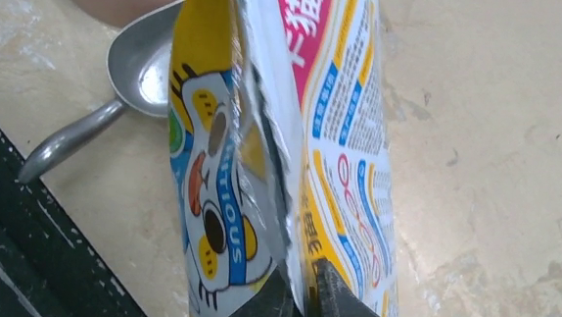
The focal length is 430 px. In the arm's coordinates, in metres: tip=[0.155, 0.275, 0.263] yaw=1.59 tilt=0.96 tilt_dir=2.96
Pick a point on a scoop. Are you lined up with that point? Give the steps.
Scoop: at (141, 45)
Spot straight below the gripper: (234, 277)
Error right in the image ≈ -0.084 m
Error up in the image ≈ 0.193 m
Image right, in the arm's axes = (cos(yaw), sin(yaw)) = (cos(1.59), sin(1.59)) = (-0.019, 1.000)
Image up, in the arm's axes = (-sin(yaw), cos(yaw)) = (-1.000, -0.019)
Move = error right * image right + error up * image up = -0.084 * (-0.019, 1.000) + 0.193 * (-1.000, -0.019) = (-0.191, -0.088) m
Goal = tip + move = (0.155, 0.275) + (-0.191, -0.088) = (-0.036, 0.187) m
Length of the move = sqrt((-0.191)^2 + (-0.088)^2) = 0.210 m
Lined up (within 0.02 m)? 0.210 >= 0.02, so no
